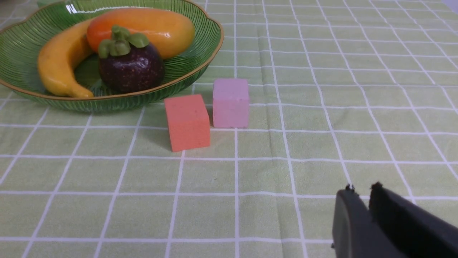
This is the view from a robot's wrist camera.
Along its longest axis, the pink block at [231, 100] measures 1.9 inches.
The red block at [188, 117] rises 1.4 inches from the tabletop.
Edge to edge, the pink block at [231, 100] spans 1.3 inches.
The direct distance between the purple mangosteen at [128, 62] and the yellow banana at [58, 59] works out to 3.4 inches.
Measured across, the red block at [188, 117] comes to 1.4 inches.
